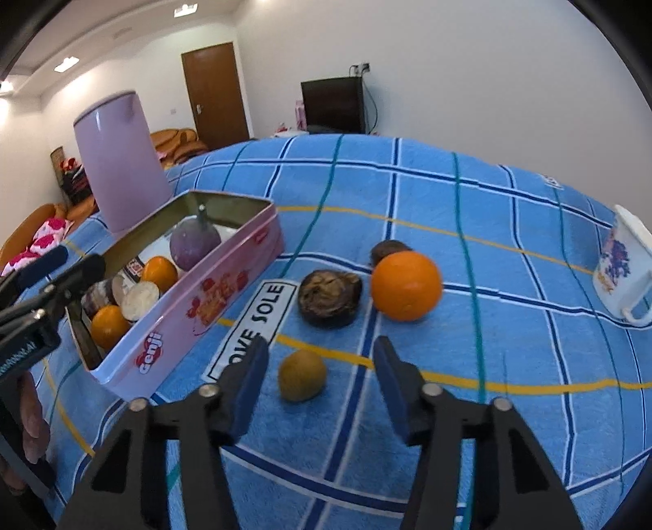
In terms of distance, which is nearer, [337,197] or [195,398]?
[195,398]

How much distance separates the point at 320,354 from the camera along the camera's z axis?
0.149 m

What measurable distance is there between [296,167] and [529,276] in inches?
11.87

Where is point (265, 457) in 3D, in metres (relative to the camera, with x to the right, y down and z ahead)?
(-0.028, 0.093, 0.104)

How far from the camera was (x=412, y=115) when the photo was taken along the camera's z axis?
3.905 feet

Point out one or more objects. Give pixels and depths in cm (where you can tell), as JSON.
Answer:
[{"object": "brown wrinkled fruit", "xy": [330, 297], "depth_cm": 15.5}, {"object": "small yellow-brown fruit", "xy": [301, 375], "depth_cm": 12.2}, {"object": "dark fruit", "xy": [387, 248]}, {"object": "tin", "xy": [212, 301], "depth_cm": 17.0}, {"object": "white cloth label", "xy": [261, 322], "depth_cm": 16.9}]

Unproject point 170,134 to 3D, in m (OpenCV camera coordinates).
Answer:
(-2.248, -2.200, 2.831)

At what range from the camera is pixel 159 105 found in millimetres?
2646

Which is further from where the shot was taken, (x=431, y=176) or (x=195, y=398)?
(x=431, y=176)

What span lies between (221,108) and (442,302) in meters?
4.562

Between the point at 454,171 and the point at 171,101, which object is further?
the point at 171,101

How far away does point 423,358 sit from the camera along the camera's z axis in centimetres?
13.8

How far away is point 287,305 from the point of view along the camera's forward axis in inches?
7.01

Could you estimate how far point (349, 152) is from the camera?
0.292 meters

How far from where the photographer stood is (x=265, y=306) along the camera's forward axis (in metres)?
0.179

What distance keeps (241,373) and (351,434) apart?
0.070 meters

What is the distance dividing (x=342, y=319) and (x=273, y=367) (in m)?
0.052

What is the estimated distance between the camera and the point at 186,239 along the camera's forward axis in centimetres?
18.8
